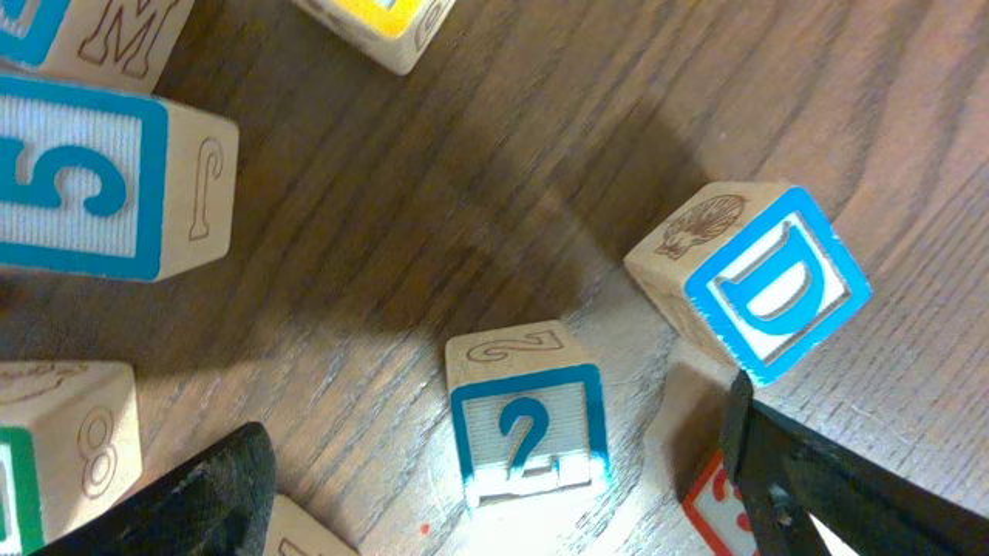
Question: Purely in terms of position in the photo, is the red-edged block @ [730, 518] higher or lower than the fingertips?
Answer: lower

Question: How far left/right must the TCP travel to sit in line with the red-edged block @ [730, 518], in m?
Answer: 0.042 metres right

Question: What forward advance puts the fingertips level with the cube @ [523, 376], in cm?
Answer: 0.8 centimetres

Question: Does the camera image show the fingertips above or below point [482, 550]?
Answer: above

